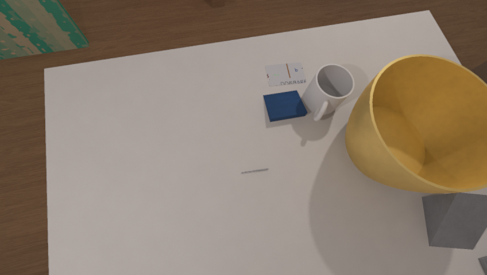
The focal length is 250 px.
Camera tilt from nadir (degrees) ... 19
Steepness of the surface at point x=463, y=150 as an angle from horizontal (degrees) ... 79
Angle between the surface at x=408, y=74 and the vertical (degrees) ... 8
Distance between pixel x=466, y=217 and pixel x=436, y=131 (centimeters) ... 17
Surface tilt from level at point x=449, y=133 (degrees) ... 75
